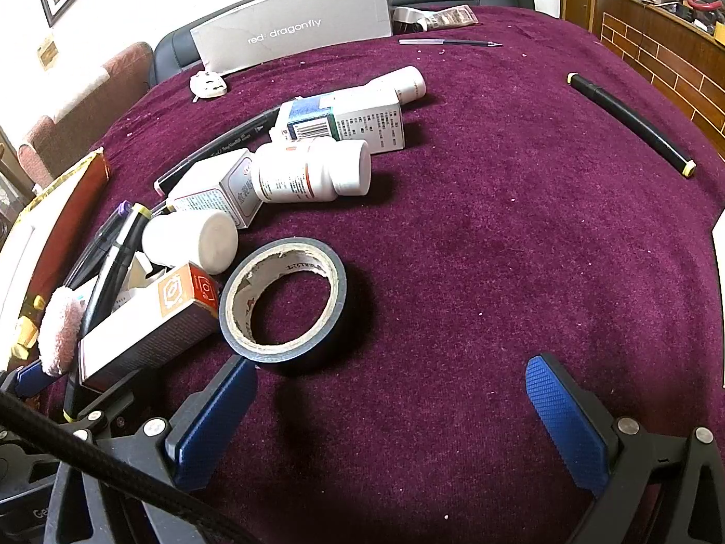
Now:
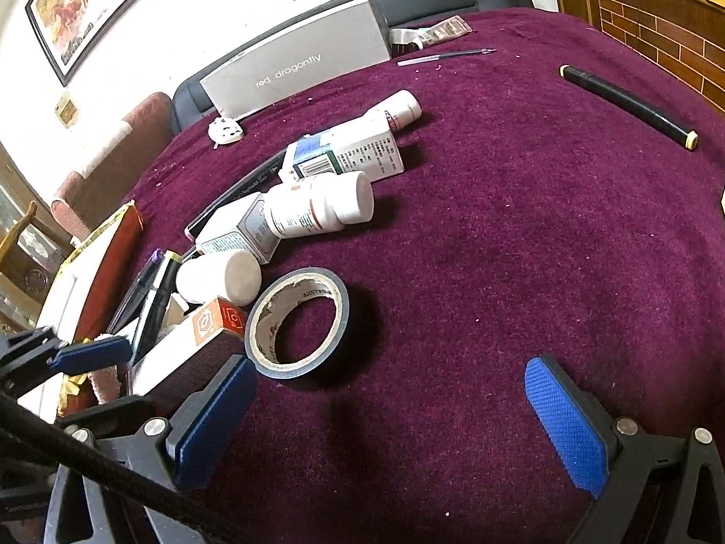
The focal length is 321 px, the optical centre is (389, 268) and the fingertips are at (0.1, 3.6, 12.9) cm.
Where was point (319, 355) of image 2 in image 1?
[310, 339]
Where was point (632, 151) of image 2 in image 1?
[633, 167]
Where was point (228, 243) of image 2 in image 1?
[206, 201]
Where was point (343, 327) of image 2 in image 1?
[339, 309]
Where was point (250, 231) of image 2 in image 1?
[232, 190]
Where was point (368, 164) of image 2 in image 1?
[369, 135]
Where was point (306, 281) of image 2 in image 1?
[294, 252]
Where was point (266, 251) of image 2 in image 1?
[247, 214]
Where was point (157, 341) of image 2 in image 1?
[116, 306]
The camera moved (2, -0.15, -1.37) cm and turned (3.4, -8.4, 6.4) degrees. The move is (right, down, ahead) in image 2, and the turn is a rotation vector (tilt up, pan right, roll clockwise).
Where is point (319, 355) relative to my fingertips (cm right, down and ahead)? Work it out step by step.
Same point in image 1: (310, 339)
Lens distortion: small
Corrected for the turn = (310, 339) rotated by (-3.4, 8.4, -6.4) degrees = (367, 363)
Shift in x = 367 - 319 = 48 px
Pixels from centre = 367 - 389 = -22 px
Depth = (focal length * move right - pixels from centre * move ahead) / shift = (321 * 2 - (-22) * (-1.37)) / 48 = (642 - 30.14) / 48 = 611.86 / 48 = 12.7 cm
Right of the camera ~ -2.9 cm
Down from the camera ~ 3.6 cm
Offset = (right, down, depth) - fingertips = (-2.9, 3.6, 12.7) - (0.1, 3.6, 12.9) = (-3.0, 0.0, -0.2) cm
Between the fingers? maybe
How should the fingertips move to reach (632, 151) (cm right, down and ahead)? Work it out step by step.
Same point in image 1: (633, 167)
Lens distortion: large, but it has little effect on this depth
Corrected for the turn = (633, 167) rotated by (-3.4, 8.4, -6.4) degrees = (697, 144)
Shift in x = 697 - 632 = 65 px
Pixels from centre = 697 - 389 = 308 px
Depth = (focal length * move right - pixels from centre * move ahead) / shift = (321 * 2 - 308 * (-1.37)) / 65 = (642 - (-421.96)) / 65 = 1063.96 / 65 = 16.4 cm
Right of the camera ~ 16.8 cm
Down from the camera ~ -8.1 cm
Offset = (right, down, depth) - fingertips = (16.8, -8.1, 16.4) - (0.1, 3.6, 12.9) = (16.7, -11.7, 3.5) cm
Between the fingers? no
